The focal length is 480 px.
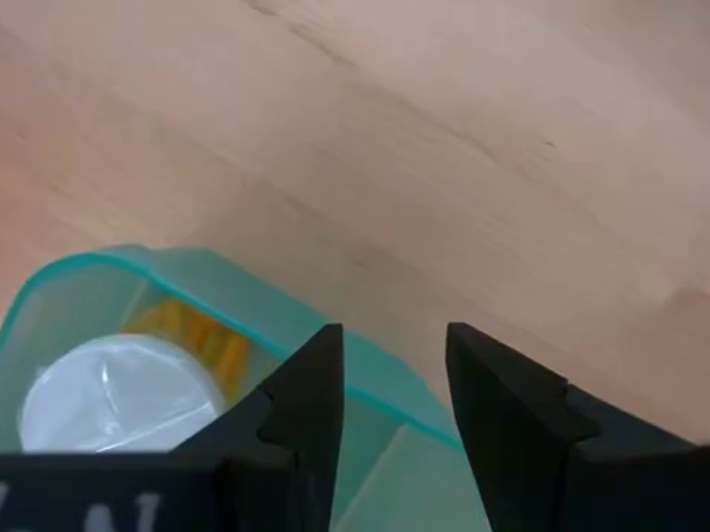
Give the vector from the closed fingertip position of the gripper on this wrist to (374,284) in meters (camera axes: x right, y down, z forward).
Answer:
(-0.004, -0.012, 0.067)

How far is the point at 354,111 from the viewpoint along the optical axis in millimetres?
164

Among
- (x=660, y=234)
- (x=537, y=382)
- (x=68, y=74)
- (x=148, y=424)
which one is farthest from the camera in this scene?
(x=660, y=234)

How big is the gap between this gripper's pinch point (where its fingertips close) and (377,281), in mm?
68

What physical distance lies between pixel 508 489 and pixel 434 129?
12.3 cm

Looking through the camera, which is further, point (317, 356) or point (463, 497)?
point (463, 497)

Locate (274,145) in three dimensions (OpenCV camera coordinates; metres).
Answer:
(-0.028, -0.041, 0.165)

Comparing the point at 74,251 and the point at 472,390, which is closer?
the point at 472,390

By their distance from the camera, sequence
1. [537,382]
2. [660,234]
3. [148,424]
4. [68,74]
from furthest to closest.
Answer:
[660,234] → [68,74] → [148,424] → [537,382]

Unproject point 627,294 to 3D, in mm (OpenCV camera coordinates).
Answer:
(103, 11, 181)

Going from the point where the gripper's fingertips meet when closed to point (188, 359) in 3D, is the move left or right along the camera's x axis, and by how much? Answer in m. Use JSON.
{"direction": "left", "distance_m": 0.049}

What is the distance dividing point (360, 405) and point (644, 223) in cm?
12.6

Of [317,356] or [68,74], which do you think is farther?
[68,74]

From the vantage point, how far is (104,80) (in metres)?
0.158

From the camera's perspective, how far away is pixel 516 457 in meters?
0.072

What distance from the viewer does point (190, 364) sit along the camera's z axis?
0.356 feet

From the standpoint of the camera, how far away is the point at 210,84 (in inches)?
6.29

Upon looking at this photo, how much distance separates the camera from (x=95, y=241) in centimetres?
16.8

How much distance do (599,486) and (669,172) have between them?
159 millimetres

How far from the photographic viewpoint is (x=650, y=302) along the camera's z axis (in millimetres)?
182

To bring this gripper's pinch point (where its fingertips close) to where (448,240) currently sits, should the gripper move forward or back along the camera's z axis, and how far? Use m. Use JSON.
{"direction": "forward", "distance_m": 0.065}

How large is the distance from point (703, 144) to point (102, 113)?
0.210 m

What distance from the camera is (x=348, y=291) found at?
6.93 inches

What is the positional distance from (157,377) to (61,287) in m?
0.054

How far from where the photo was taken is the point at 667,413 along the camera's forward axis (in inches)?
7.55

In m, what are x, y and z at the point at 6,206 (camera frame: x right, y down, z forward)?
(-0.120, -0.021, 0.164)

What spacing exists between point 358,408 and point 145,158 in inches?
4.66
